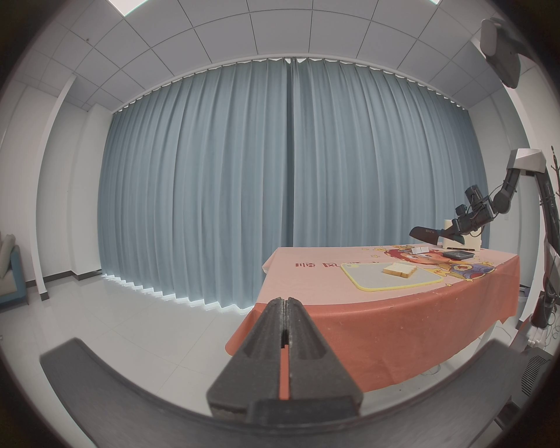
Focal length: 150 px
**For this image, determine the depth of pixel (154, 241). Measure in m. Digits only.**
1.41

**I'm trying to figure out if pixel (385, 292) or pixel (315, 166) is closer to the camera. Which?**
pixel (385, 292)

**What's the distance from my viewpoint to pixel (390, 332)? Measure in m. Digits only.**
0.20

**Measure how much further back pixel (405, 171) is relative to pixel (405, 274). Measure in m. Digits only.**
0.92

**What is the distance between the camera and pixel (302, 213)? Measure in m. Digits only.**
1.28

